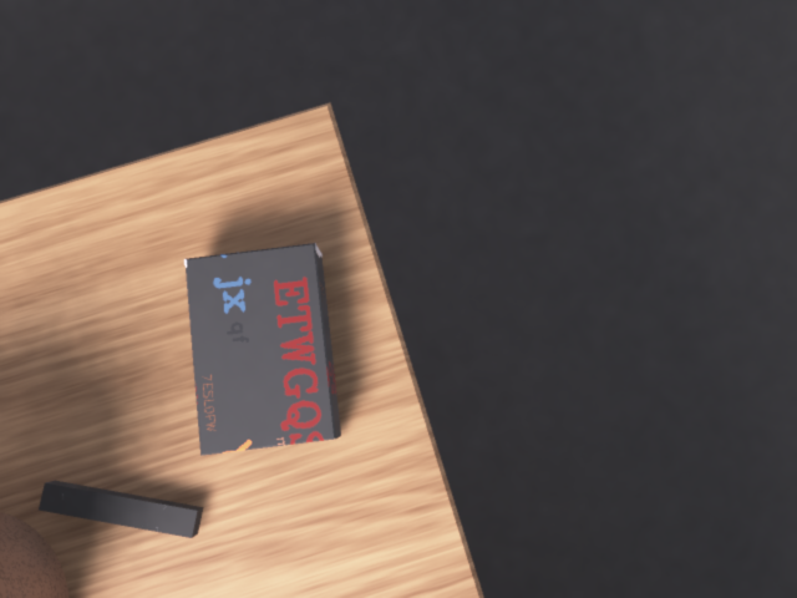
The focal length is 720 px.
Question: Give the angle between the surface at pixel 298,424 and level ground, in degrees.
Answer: about 0 degrees

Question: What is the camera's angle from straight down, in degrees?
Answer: about 8 degrees

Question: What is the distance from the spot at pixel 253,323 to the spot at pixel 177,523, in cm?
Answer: about 9.0 centimetres

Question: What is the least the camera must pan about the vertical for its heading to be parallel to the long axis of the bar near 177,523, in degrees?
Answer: about 75 degrees

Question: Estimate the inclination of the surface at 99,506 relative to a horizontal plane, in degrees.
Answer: about 0 degrees

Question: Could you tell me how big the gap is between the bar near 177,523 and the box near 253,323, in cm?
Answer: about 2.4 centimetres

